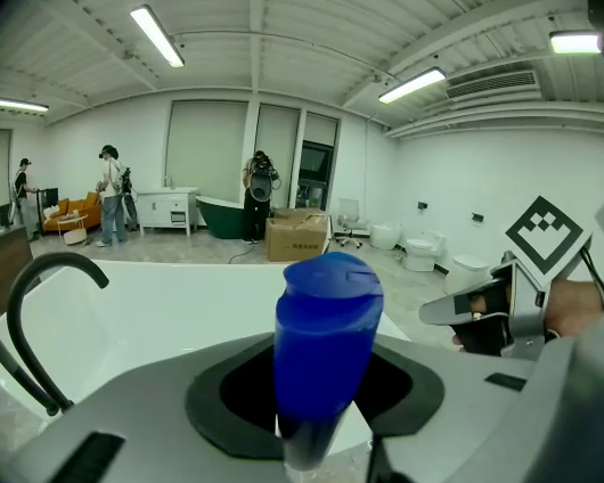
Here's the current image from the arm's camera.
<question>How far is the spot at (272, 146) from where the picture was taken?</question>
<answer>3.20 m</answer>
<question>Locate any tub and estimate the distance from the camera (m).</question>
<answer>(179, 296), 0.66 m</answer>
